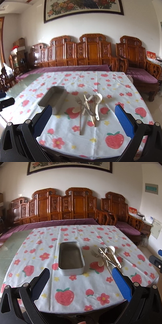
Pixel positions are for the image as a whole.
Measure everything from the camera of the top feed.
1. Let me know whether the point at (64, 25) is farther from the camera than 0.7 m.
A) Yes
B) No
A) Yes
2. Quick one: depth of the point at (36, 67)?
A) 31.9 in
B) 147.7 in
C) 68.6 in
C) 68.6 in
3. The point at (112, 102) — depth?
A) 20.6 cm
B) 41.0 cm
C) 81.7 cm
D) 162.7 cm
B) 41.0 cm
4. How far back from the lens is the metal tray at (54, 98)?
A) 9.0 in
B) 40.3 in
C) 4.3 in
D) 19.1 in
D) 19.1 in
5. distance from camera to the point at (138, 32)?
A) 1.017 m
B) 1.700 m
A) 1.017 m
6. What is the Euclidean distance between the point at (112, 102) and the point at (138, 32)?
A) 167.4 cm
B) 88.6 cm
A) 167.4 cm
